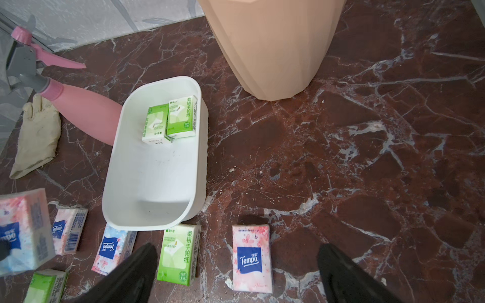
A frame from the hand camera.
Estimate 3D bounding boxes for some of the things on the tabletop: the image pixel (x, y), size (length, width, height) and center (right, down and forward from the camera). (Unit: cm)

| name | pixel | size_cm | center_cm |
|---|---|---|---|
| white plastic bin | [147, 187] | [24.6, 16.8, 6.7] | [-14.1, -0.1, 30.7] |

